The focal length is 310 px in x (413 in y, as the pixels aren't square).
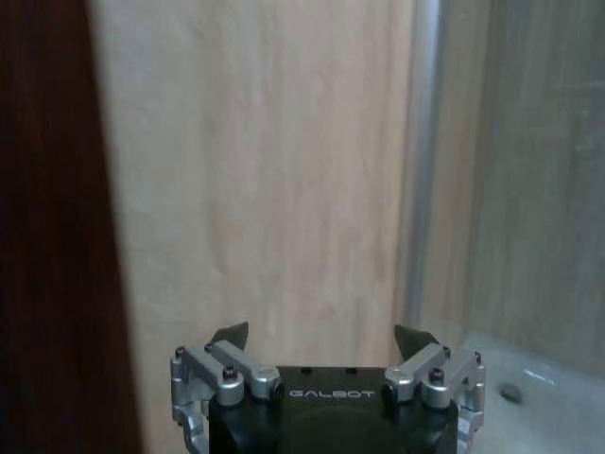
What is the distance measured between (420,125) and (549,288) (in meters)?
0.41

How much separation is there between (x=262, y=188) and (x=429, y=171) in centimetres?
37.1

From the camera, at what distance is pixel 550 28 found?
0.48 meters

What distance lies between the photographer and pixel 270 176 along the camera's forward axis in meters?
0.33

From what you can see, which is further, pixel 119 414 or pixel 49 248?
pixel 119 414

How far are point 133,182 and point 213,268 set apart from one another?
0.09 metres

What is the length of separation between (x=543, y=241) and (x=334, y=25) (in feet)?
1.89

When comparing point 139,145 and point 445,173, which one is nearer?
point 139,145

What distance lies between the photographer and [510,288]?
0.64 m

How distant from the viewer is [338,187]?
420 mm

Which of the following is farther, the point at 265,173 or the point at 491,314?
the point at 491,314

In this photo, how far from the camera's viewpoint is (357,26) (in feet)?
1.32

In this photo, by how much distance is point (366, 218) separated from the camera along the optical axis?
49.0cm

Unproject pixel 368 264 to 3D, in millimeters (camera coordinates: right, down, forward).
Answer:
(107, 41, 516)

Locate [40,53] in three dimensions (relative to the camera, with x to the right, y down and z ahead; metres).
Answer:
(-0.141, -0.072, 0.164)

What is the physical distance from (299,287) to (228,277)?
4.30 inches

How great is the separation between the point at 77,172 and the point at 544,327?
815 mm

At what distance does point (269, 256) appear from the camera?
13.40 inches

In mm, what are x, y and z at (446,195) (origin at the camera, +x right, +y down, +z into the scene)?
(259, -50, 558)

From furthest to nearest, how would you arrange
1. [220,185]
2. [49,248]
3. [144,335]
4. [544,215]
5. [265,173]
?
[544,215] > [265,173] > [220,185] > [144,335] > [49,248]

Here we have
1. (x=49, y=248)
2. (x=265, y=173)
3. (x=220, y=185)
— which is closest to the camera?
(x=49, y=248)

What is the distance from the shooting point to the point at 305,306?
0.40 metres

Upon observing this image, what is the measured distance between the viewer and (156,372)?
26.1 centimetres
